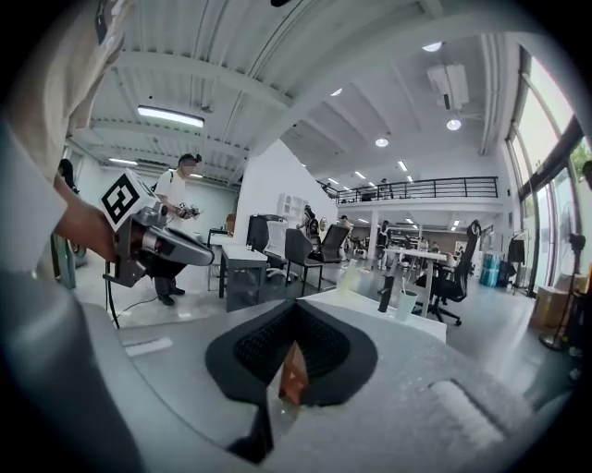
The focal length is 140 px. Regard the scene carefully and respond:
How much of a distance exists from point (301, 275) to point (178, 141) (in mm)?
4133

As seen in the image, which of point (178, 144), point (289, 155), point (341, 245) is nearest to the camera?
point (341, 245)

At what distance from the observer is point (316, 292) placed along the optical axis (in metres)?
1.772

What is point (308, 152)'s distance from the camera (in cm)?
505.2

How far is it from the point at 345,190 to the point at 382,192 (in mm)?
1640

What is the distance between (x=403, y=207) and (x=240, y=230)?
17.602ft

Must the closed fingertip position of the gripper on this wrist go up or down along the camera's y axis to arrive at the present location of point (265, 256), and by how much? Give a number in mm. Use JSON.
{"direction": "down", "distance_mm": 192}

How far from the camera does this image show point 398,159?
13.622 feet

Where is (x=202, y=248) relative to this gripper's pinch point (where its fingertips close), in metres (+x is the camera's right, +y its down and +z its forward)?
(-0.137, -0.031, 0.085)

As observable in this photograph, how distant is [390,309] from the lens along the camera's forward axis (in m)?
0.542

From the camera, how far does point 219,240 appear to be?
2.162 meters

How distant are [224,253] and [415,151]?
20.776 ft

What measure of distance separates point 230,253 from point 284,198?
2.735 meters

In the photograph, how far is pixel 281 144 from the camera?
11.736ft

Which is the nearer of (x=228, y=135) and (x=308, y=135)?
(x=228, y=135)

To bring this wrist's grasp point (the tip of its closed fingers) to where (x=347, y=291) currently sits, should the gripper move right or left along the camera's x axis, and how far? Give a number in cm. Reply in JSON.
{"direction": "right", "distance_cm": 29.0}

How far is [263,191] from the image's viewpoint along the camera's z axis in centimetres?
327.7

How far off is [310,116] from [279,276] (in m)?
4.877

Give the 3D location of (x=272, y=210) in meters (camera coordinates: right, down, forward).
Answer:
(-0.608, -0.618, 3.569)

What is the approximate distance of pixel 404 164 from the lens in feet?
13.964

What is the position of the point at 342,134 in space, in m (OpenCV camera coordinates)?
(1.723, -3.666, 4.366)

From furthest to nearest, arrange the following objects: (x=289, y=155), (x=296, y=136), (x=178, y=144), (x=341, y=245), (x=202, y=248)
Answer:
(x=296, y=136) → (x=289, y=155) → (x=178, y=144) → (x=341, y=245) → (x=202, y=248)

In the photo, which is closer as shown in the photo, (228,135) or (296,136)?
(228,135)

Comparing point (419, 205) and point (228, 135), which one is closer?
point (228, 135)

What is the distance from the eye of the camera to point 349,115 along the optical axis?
3461 mm

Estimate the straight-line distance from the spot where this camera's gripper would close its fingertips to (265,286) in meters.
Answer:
1.849

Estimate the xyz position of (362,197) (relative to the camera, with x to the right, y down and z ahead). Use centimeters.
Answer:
(294.0, -163.0, 575.7)
